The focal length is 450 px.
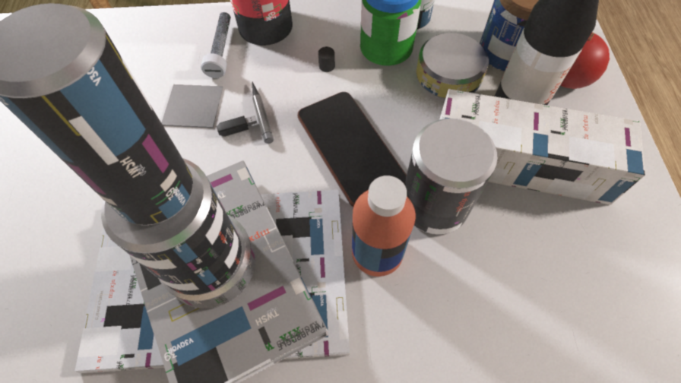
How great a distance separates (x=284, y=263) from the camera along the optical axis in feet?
1.419

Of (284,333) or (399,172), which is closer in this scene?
(284,333)

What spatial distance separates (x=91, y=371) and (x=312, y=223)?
0.811ft

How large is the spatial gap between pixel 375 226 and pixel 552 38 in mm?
250

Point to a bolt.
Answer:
(215,59)

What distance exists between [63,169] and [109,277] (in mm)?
162

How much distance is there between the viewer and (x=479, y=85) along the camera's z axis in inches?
21.96

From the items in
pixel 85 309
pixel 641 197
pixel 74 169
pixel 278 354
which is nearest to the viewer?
pixel 74 169

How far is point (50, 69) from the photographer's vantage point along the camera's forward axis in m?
0.180

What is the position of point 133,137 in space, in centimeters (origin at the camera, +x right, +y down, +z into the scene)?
(-10.4, -2.7, 22.6)

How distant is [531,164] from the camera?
0.460 meters

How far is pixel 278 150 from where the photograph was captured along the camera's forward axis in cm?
53.1

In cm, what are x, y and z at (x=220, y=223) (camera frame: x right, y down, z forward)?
(-8.8, 2.3, 33.1)

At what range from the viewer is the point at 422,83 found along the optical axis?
1.852ft

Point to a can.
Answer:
(90, 110)

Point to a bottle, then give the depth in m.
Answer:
[381, 226], 0.367 m

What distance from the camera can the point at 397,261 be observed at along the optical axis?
43.3 cm

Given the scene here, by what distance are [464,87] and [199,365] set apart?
41.5cm

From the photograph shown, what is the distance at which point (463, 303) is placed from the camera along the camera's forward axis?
1.454 feet
